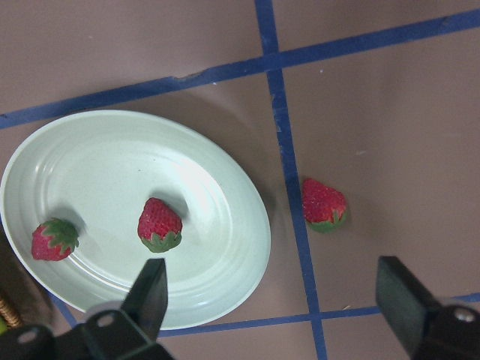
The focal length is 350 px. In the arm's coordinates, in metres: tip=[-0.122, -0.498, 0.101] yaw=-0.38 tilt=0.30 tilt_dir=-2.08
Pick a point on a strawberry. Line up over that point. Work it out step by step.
Strawberry: at (159, 230)
Spot straight below the gripper: (270, 163)
Gap right in the image: about -0.076 m
Gap up in the image: about -0.036 m
Image right, in the arm's axes = (cos(yaw), sin(yaw)) = (cos(-0.38), sin(-0.38)) = (0.929, -0.371)
Image up, in the arm's axes = (-sin(yaw), cos(yaw)) = (0.371, 0.929)
Move = gap right * image right + gap up * image up = -0.076 * (0.929, -0.371) + (-0.036) * (0.371, 0.929) = (-0.084, -0.005) m
New position = tip + move = (-0.122, -0.498) + (-0.084, -0.005) = (-0.206, -0.503) m
Distance to move = sqrt((-0.084)^2 + (-0.005)^2) = 0.084 m
Lined up before the move (within 0.02 m)? 0.084 >= 0.02, so no
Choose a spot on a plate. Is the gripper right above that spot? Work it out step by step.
Plate: at (88, 169)
Spot straight below the gripper: (270, 163)
Gap right in the image: about -0.129 m
Gap up in the image: about -0.001 m
Image right, in the arm's axes = (cos(yaw), sin(yaw)) = (cos(-0.38), sin(-0.38)) = (0.929, -0.371)
Image up, in the arm's axes = (-sin(yaw), cos(yaw)) = (0.371, 0.929)
Move = gap right * image right + gap up * image up = -0.129 * (0.929, -0.371) + (-0.001) * (0.371, 0.929) = (-0.120, 0.047) m
New position = tip + move = (-0.122, -0.498) + (-0.120, 0.047) = (-0.242, -0.451) m
Distance to move = sqrt((-0.120)^2 + 0.047^2) = 0.129 m
Lined up (within 0.02 m)? 0.129 >= 0.02, so no
